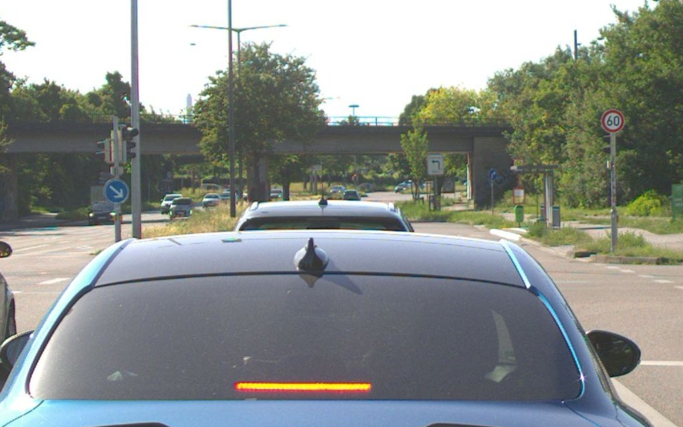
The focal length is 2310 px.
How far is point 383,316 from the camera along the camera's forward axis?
5.12 m

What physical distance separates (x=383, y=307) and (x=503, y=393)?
0.34 meters

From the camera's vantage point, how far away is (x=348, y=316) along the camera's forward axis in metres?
5.12

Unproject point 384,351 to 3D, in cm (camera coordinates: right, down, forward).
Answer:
(9, 30, 511)

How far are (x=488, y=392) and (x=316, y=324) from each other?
40 cm

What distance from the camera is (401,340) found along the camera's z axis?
502 centimetres

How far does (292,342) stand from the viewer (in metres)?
4.70

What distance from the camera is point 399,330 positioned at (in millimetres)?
5034

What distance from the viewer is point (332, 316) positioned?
5.08 metres

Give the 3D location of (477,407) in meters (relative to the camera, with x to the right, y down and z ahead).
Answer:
(0.28, 0.40, 4.80)

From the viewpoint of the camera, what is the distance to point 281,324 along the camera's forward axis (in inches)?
198

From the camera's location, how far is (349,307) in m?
5.03

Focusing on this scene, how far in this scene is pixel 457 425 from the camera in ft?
16.0

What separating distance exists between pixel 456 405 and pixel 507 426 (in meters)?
0.26

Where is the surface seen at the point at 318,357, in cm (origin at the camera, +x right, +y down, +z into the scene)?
(-5, 30, 488)
